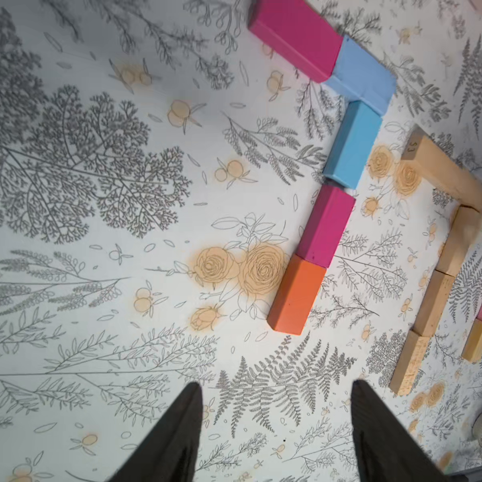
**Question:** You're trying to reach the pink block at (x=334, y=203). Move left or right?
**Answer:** right

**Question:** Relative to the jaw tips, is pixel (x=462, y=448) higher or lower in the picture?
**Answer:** lower

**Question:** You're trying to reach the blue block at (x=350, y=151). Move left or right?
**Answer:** right

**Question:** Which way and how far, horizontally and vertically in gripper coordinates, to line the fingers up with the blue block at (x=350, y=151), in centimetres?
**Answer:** right: 6.2 centimetres and up: 4.9 centimetres

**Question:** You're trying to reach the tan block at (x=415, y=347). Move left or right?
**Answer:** right

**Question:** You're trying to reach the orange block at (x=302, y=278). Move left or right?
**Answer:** right

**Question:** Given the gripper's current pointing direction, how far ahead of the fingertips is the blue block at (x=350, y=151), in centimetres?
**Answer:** approx. 15.8 centimetres

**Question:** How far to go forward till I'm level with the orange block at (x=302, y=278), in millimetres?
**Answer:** approx. 121 millimetres

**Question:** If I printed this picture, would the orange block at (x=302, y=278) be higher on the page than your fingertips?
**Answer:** yes

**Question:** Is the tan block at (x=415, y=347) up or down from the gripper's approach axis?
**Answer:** down

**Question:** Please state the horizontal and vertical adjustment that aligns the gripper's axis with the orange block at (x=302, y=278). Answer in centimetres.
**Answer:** right: 2.4 centimetres and down: 3.8 centimetres

